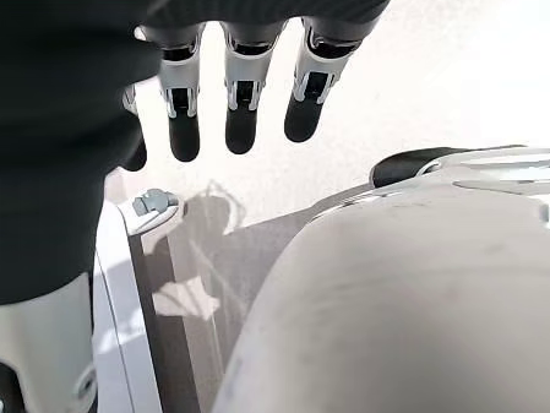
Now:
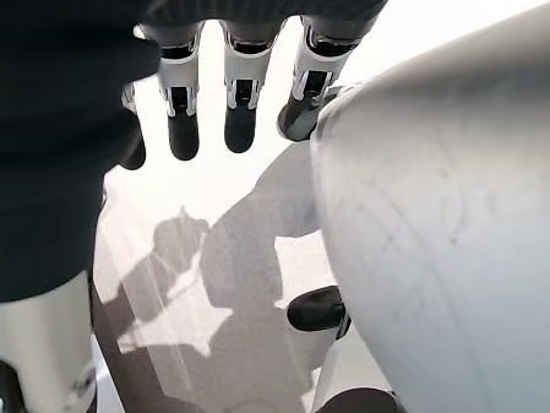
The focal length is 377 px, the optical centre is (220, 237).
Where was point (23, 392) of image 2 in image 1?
on the gripper
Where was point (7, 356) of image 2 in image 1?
on the gripper
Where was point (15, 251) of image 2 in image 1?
on the gripper
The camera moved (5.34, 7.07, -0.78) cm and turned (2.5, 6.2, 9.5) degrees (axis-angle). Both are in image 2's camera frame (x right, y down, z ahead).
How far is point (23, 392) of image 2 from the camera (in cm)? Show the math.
Same point in image 1: it moves with the camera, so can't triangulate
Depth ≈ 6.8 cm
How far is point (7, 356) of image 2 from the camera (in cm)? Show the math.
Same point in image 1: it moves with the camera, so can't triangulate
Depth ≈ 6.3 cm
